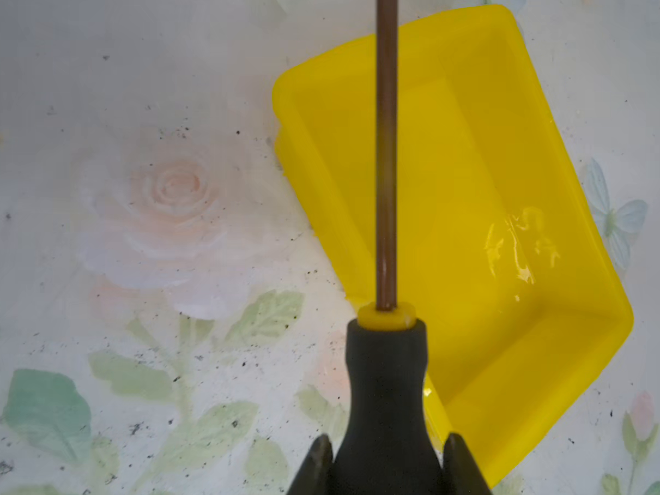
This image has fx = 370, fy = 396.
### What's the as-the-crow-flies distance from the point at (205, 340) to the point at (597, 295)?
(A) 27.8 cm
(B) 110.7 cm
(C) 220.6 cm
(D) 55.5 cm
(A) 27.8 cm

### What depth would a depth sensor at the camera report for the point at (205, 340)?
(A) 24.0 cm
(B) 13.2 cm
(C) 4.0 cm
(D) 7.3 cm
(A) 24.0 cm

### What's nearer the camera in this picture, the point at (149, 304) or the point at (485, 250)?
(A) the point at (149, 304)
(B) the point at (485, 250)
(A) the point at (149, 304)

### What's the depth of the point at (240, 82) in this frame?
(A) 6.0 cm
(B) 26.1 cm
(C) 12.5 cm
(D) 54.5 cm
(B) 26.1 cm

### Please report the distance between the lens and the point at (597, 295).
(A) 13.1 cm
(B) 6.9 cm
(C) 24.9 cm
(C) 24.9 cm

